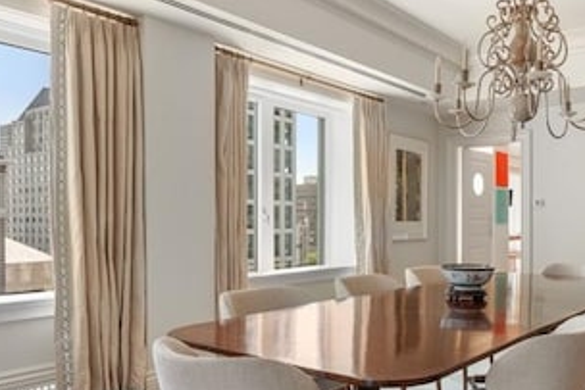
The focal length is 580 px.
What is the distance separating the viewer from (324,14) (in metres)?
4.42

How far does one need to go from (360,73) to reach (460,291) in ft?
9.39

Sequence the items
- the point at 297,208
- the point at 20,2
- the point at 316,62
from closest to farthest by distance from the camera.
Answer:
the point at 20,2 < the point at 316,62 < the point at 297,208

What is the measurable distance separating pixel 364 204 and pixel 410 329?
146 inches

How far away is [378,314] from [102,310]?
1.94m

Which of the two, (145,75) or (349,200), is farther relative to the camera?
(349,200)

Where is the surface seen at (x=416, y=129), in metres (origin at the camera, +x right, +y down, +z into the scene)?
(1.47, -0.76, 6.64)

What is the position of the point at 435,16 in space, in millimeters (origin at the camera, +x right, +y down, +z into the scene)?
(1236, -1525, 4855)

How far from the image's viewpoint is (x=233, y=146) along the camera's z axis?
4457 millimetres

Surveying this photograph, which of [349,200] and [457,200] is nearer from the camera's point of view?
[349,200]

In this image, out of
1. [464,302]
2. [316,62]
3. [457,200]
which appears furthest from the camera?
[457,200]

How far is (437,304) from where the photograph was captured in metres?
2.56

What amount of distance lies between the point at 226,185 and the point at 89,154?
3.39ft

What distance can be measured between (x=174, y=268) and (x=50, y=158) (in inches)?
38.6

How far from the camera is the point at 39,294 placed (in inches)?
146

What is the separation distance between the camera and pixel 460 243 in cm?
698

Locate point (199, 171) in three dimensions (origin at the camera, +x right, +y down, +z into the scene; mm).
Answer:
(-604, -150, 4190)

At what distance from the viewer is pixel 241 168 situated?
451 centimetres

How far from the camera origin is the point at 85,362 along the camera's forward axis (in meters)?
3.58

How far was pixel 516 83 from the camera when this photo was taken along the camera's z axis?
9.09ft

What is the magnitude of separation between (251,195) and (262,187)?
133 mm

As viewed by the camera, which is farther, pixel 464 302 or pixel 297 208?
pixel 297 208

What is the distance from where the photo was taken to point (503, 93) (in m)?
2.92
